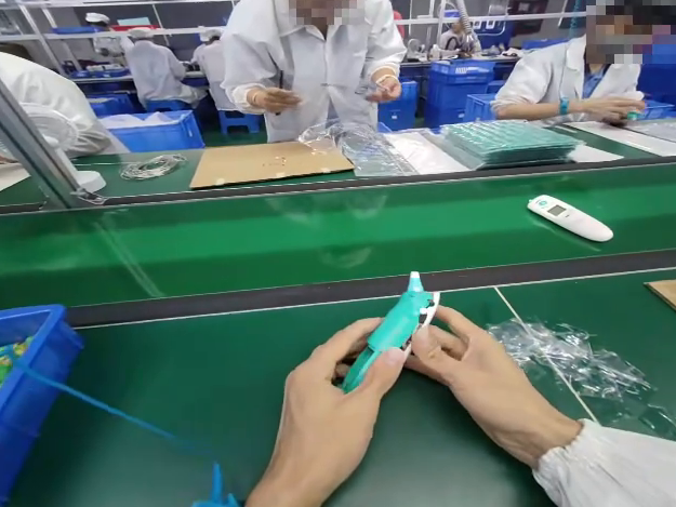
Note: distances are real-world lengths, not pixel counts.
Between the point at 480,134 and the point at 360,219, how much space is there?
2.068ft

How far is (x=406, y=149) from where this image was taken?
877mm

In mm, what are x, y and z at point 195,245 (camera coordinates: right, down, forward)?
(-488, -43, 1185)

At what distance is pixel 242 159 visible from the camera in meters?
0.81

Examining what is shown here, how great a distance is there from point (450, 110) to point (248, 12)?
2.53m

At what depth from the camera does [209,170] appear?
769 millimetres

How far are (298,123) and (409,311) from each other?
0.94 m

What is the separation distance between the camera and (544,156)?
68.7cm

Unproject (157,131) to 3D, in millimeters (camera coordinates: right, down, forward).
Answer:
(-991, -880, 1730)

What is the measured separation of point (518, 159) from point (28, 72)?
1195mm

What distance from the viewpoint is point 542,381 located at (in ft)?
1.10

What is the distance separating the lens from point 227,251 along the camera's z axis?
1.22 metres

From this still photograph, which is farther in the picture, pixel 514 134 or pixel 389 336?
pixel 514 134

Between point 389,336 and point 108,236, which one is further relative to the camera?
point 108,236

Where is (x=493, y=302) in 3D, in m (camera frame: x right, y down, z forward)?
(0.181, 0.072, 0.407)

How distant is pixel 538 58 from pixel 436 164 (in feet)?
2.25

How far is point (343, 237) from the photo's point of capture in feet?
4.14

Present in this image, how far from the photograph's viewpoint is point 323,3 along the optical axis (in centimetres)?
61.6

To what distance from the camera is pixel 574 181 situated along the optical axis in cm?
115.7

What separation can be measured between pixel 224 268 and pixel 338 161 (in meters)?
0.72
